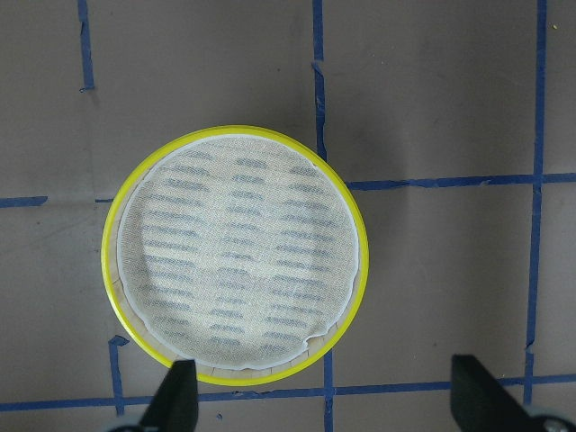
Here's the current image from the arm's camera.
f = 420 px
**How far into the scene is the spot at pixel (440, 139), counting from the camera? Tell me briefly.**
0.452 m from the camera.

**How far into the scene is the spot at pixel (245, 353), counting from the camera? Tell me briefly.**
0.387 m from the camera.

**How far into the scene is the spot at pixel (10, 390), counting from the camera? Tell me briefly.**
0.485 m from the camera.

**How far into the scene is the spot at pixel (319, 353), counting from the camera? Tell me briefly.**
0.357 m from the camera.

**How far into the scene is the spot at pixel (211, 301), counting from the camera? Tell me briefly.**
0.381 m from the camera.

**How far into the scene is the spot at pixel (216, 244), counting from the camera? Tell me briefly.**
0.375 m from the camera.

